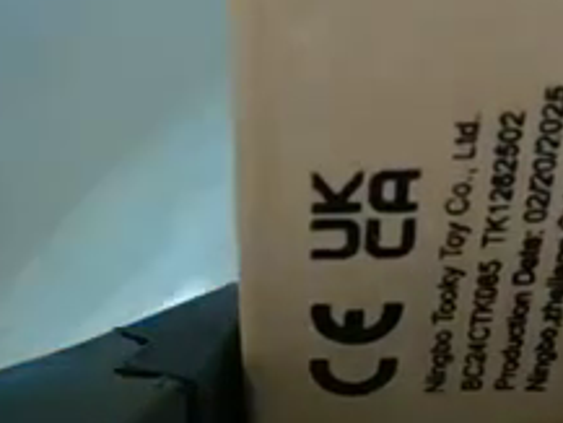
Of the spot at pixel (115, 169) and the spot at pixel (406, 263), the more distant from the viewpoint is the spot at pixel (115, 169).
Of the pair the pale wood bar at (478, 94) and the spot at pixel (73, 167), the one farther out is the spot at pixel (73, 167).
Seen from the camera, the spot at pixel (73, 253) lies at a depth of 7.6 in.
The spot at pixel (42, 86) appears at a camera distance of 6.1 in.
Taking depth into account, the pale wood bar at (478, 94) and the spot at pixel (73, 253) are 5.9 in apart.
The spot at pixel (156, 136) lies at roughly 7.9 in from the camera.
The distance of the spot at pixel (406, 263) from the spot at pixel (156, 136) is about 5.6 in.
